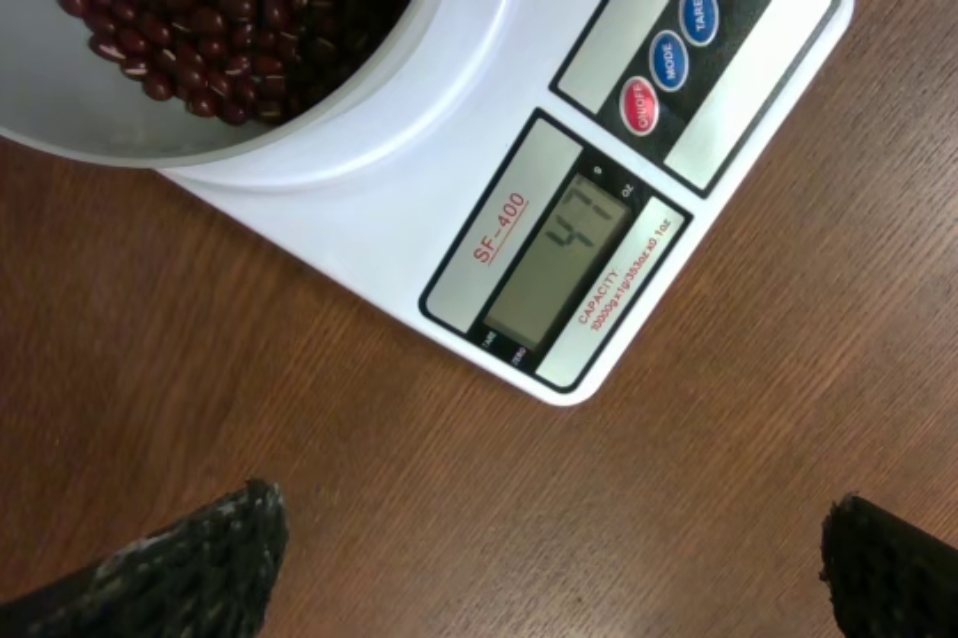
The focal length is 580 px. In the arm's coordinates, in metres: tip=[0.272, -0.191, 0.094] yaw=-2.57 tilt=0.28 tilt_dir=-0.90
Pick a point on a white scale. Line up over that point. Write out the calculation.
White scale: at (506, 195)
Going straight down, the gripper lands at: (570, 378)
Gap right in the image: about -0.019 m
Gap up in the image: about 0.056 m
Image right, in the arm's axes = (cos(yaw), sin(yaw)) = (cos(-2.57), sin(-2.57)) = (-0.841, -0.541)
Image up, in the arm's axes = (-sin(yaw), cos(yaw)) = (0.541, -0.841)
Move = gap right * image right + gap up * image up = -0.019 * (-0.841, -0.541) + 0.056 * (0.541, -0.841) = (0.046, -0.037) m
Target = tip + move = (0.272, -0.191) + (0.046, -0.037) = (0.318, -0.228) m
Length of the move = sqrt(0.046^2 + (-0.037)^2) = 0.059 m
Already lined up (within 0.02 m)? 0.059 >= 0.02, so no
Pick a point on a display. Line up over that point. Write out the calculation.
Display: at (589, 215)
Going straight down, the gripper lands at: (570, 378)
Gap right in the image: about 0.005 m
Gap up in the image: about 0.050 m
Image right, in the arm's axes = (cos(yaw), sin(yaw)) = (cos(-2.57), sin(-2.57)) = (-0.841, -0.541)
Image up, in the arm's axes = (-sin(yaw), cos(yaw)) = (0.541, -0.841)
Move = gap right * image right + gap up * image up = 0.005 * (-0.841, -0.541) + 0.050 * (0.541, -0.841) = (0.023, -0.045) m
Target = tip + move = (0.272, -0.191) + (0.023, -0.045) = (0.295, -0.236) m
Length of the move = sqrt(0.023^2 + (-0.045)^2) = 0.051 m
Already lined up (within 0.02 m)? 0.051 >= 0.02, so no
